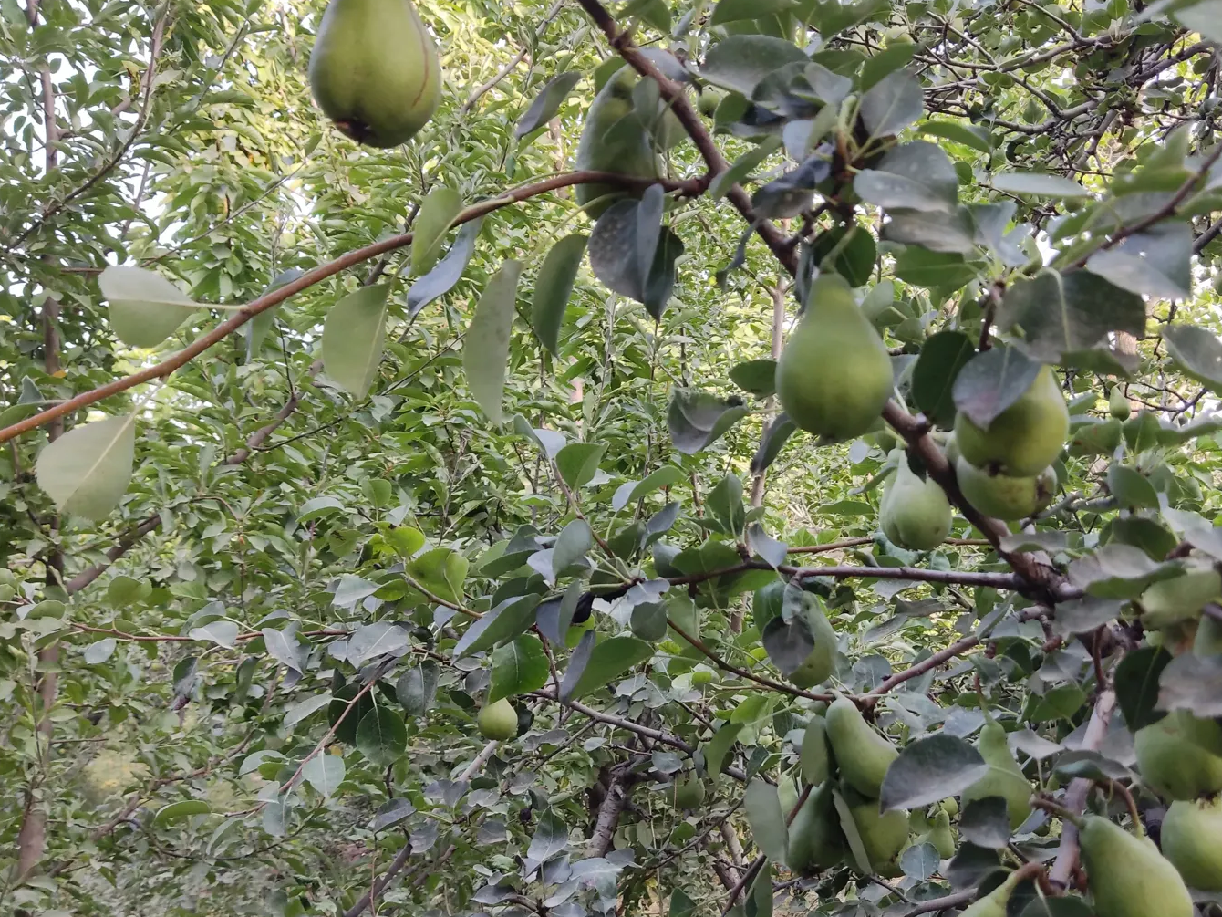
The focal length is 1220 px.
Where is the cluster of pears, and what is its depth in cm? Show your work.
Position in the image: (844, 797)
Edge pixels: (834, 700), (862, 877)
Span in the image = sqrt((862 - 834)^2 + (877 - 700)^2) = 179 px
Actual span: about 11.4 cm
Distance = focal length * actual span / span in the image = 1220 * 11.4 / 179 = 77.7 cm
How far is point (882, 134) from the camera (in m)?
0.593
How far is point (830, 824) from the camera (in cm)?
80.7
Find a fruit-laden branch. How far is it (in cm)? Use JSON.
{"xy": [625, 52], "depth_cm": 57.2}
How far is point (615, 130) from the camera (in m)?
0.608
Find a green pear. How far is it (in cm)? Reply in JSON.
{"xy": [373, 48], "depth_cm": 55.6}
